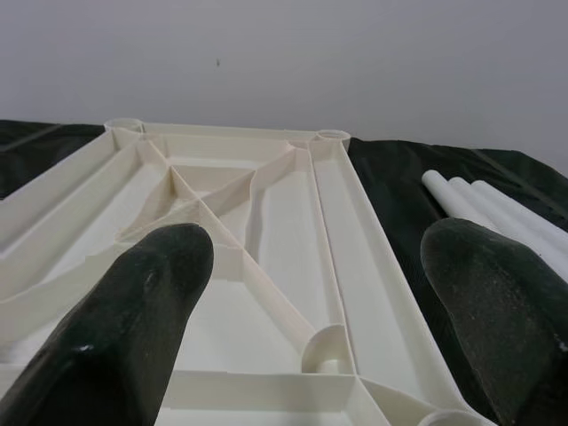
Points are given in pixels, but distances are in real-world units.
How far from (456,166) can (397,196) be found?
17.6cm

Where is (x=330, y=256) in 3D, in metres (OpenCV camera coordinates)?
(0.036, 0.037, 0.305)

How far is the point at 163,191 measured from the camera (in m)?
0.40

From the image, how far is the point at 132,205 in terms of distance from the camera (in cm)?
38.1

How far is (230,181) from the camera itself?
1.394ft

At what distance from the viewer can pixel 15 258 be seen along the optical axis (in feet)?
0.93

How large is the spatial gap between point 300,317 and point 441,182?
317 millimetres

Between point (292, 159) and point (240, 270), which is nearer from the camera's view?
point (240, 270)

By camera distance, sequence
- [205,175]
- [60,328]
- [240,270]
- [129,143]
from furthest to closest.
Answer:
1. [129,143]
2. [205,175]
3. [240,270]
4. [60,328]

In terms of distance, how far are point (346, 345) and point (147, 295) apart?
172mm

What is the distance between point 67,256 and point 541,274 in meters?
0.34

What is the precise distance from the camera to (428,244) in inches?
3.87

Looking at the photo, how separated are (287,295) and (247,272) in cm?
3.9

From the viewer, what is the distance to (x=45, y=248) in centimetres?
29.8

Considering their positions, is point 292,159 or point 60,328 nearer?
point 60,328

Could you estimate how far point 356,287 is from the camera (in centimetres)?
28.0

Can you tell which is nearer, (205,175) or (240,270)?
(240,270)

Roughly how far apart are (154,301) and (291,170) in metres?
0.43

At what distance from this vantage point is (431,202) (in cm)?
44.8

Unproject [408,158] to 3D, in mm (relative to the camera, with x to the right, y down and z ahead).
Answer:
(195, -89, 581)

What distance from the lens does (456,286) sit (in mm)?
86

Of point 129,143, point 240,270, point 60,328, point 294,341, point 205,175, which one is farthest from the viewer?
point 129,143

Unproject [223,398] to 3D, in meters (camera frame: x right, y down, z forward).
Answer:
(-0.033, 0.095, 0.183)
